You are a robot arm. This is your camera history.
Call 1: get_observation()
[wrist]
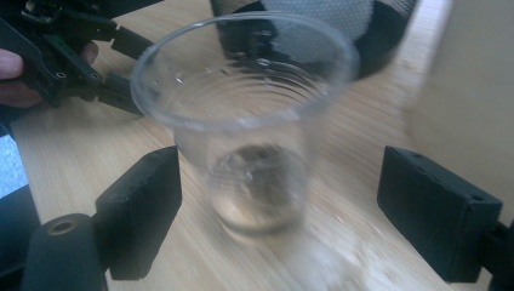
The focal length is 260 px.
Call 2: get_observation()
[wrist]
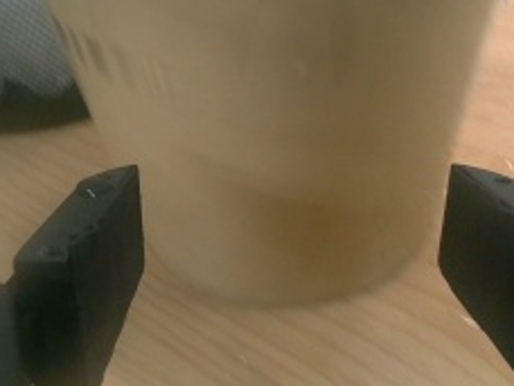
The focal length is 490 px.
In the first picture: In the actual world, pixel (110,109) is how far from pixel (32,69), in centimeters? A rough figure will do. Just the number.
6

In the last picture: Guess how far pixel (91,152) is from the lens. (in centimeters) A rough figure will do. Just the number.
25

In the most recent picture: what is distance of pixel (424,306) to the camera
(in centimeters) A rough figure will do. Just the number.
17

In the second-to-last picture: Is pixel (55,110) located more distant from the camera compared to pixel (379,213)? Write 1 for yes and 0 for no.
1

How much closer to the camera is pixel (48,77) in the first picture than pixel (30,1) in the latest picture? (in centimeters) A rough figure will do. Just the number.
6

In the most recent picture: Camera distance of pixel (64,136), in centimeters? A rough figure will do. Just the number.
27

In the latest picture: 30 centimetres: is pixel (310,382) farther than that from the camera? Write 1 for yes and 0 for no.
0

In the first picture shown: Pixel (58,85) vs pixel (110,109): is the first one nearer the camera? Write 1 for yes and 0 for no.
1

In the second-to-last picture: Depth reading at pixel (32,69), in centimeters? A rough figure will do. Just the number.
18

